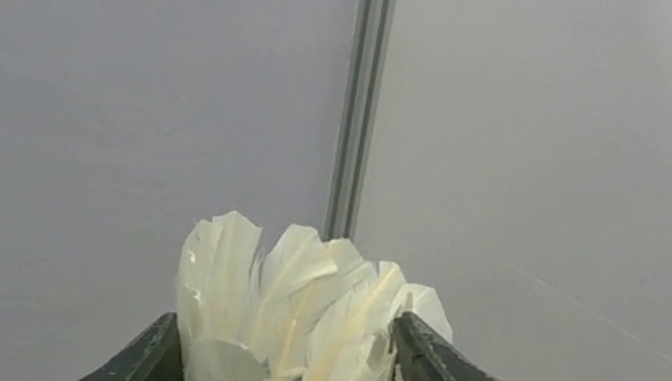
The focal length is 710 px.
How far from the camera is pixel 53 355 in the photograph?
2.463 feet

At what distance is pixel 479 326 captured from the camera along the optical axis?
816mm

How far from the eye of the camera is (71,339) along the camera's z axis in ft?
2.49

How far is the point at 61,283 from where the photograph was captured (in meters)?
0.72

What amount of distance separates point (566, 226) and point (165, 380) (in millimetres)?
648

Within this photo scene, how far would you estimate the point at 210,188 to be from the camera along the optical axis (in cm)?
79.7

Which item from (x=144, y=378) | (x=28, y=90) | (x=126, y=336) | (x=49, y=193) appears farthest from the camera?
(x=126, y=336)

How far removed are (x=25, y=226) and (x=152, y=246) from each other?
14.8 cm

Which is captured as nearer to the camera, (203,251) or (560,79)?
(203,251)

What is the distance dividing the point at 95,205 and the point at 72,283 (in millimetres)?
92

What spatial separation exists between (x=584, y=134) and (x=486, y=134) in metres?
0.11

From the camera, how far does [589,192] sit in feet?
2.26

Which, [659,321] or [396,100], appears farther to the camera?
[396,100]

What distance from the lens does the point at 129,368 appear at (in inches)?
4.18

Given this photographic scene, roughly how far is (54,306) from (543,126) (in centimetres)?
53.6

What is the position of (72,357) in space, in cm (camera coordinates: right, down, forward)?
(-29.8, 18.8, 77.0)

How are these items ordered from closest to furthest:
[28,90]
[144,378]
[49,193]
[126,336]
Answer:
[144,378] → [28,90] → [49,193] → [126,336]

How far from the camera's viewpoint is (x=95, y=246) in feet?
2.40

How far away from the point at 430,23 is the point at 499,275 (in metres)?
0.29

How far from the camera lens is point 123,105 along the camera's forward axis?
68.6 cm

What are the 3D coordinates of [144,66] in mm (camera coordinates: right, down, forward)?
(-186, -119, 684)

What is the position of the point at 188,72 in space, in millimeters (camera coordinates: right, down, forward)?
(-150, -118, 718)
